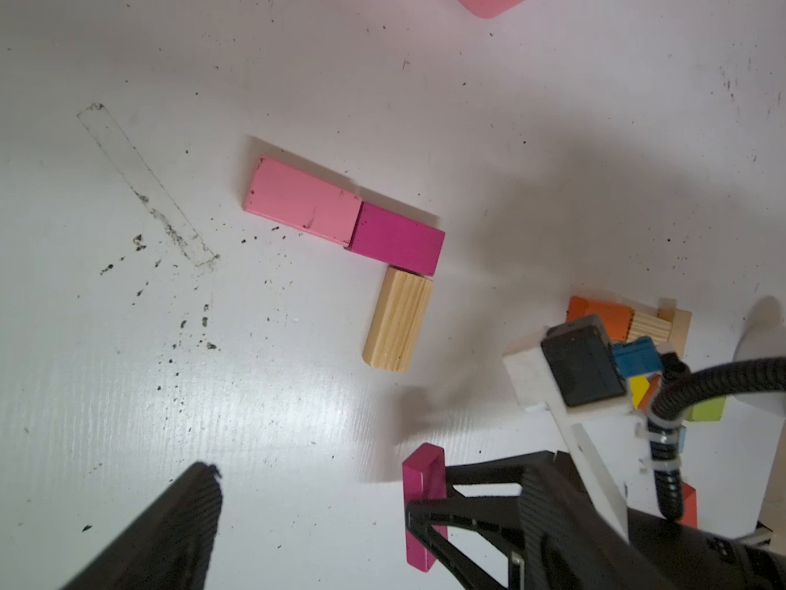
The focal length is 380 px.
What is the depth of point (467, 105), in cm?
25.3
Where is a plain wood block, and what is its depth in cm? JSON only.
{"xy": [398, 318], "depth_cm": 24.1}
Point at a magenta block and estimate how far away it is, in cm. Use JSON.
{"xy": [398, 238], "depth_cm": 23.1}
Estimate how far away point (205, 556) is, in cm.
8.8
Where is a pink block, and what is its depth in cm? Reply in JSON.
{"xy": [303, 209], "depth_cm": 20.5}
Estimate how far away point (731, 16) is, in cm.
35.1
